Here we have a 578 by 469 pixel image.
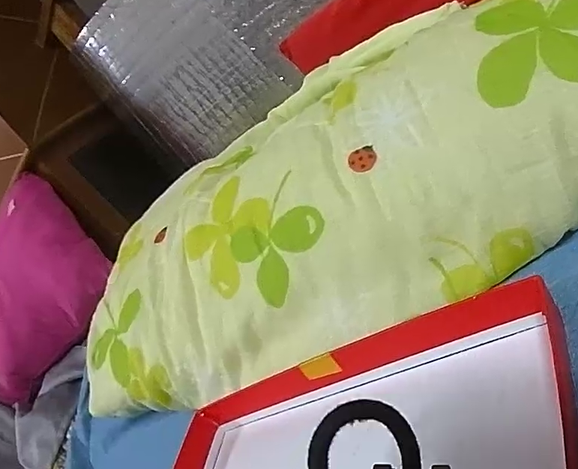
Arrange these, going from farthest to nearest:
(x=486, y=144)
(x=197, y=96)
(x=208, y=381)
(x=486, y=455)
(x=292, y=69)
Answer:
(x=197, y=96) > (x=292, y=69) > (x=208, y=381) > (x=486, y=144) > (x=486, y=455)

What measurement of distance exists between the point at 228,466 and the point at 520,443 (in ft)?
0.691

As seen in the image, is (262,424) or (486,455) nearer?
(486,455)

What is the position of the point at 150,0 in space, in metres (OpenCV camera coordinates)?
(-0.308, -0.494, 0.841)

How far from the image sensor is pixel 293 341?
32.1 centimetres

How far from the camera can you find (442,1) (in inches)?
24.95

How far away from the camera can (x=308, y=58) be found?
0.807 meters

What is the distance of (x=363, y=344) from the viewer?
235 millimetres

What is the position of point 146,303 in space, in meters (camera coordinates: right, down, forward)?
(-0.136, 0.057, 0.419)

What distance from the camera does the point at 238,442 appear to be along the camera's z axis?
299 mm

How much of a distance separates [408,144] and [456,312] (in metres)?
0.109

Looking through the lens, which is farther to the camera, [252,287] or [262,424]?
[252,287]

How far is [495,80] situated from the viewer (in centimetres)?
22.3

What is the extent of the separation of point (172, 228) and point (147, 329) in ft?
0.335

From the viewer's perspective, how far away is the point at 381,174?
27.4 centimetres

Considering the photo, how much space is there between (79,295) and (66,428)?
227 mm

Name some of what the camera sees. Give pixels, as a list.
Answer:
- black hair tie [361, 440]

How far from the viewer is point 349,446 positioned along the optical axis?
21.6 cm
